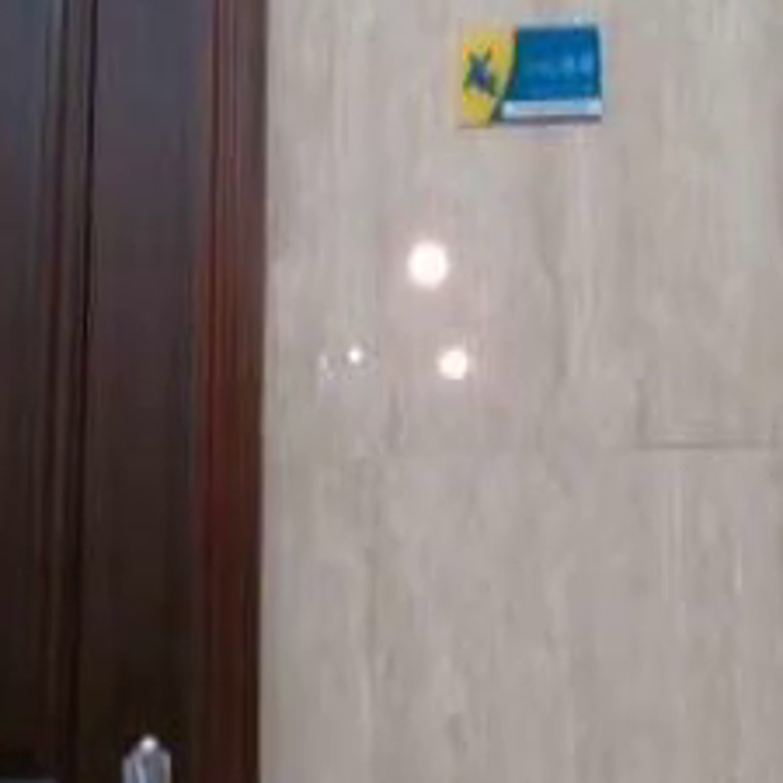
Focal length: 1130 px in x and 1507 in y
Q: So how long's the small blue-yellow sticker at <513, 71> in cm? Return JSON.
A: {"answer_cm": 12}
Q: Along the viewing direction, how far away is the small blue-yellow sticker at <513, 71> in cm? Return JSON.
A: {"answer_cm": 92}
